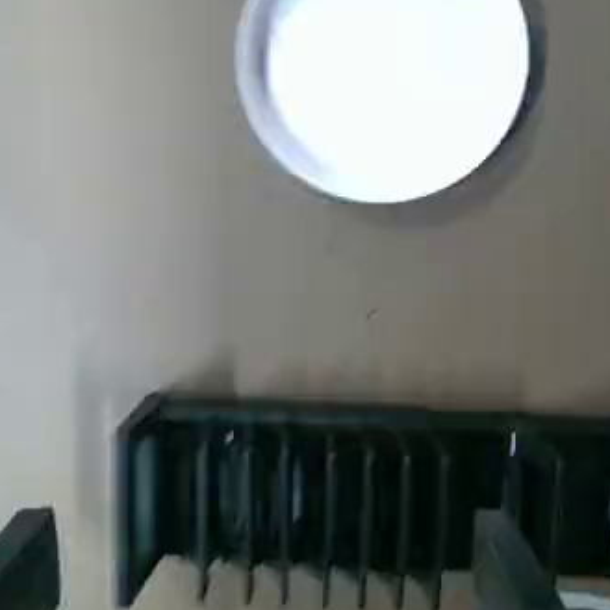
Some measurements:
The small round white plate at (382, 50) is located 39 cm from the end effector's fingertips.
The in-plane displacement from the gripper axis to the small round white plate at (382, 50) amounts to 6 cm to the right and 16 cm up.
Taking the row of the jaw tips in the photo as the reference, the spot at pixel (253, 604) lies below it.
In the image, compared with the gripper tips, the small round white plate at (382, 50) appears higher.
